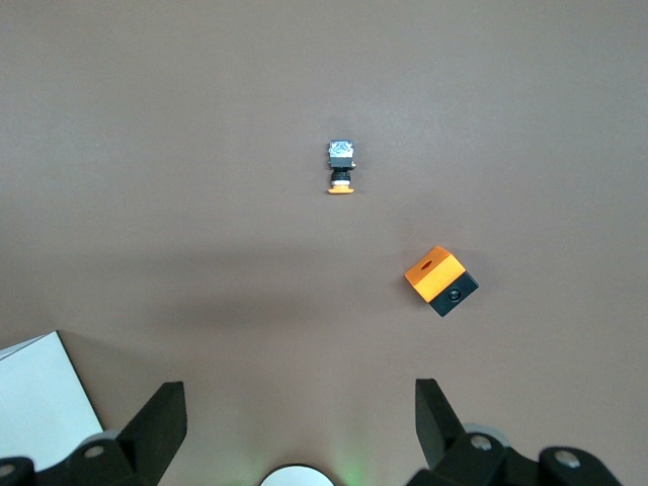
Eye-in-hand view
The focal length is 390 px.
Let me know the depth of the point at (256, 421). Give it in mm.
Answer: 678
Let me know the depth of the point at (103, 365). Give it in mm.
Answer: 662
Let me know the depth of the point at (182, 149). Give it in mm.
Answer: 601
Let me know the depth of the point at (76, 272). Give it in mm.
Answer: 636
